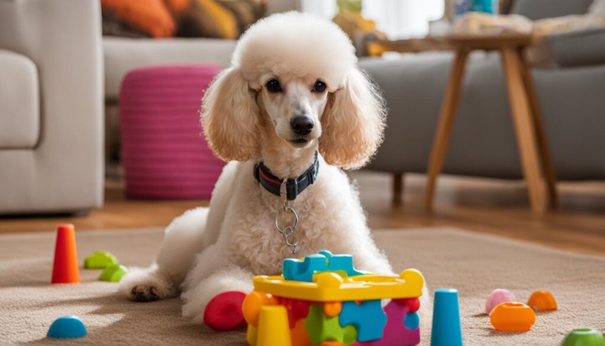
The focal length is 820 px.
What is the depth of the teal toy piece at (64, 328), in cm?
148.0
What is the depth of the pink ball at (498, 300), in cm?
172.6
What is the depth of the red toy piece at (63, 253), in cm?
213.1
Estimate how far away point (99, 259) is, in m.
2.39
